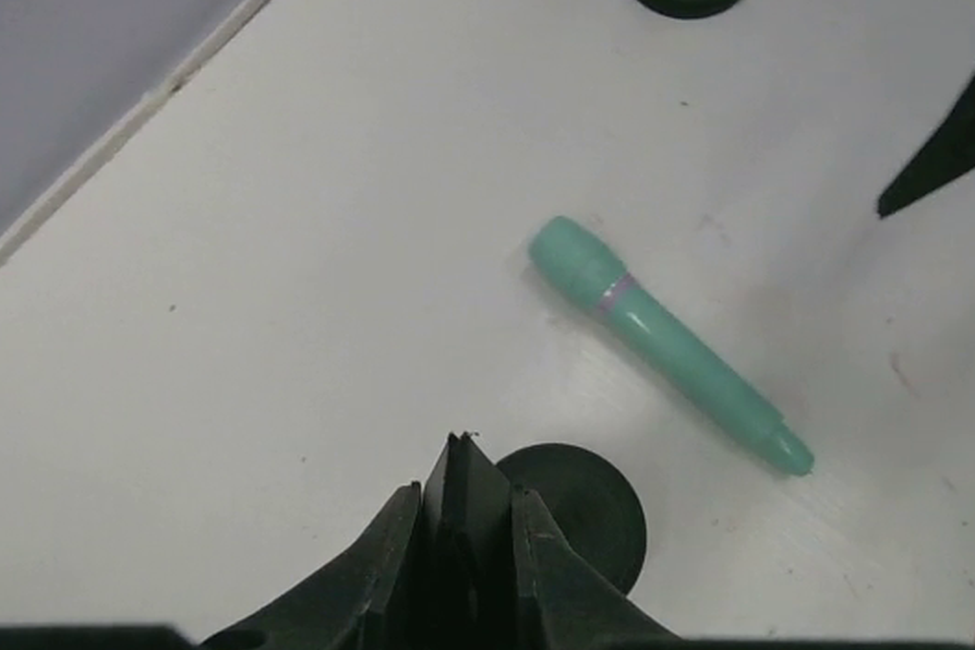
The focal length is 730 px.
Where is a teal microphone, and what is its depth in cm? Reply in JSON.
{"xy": [567, 255], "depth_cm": 47.7}
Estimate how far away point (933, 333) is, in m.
0.500
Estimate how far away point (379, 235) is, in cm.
52.7
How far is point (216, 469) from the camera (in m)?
0.499
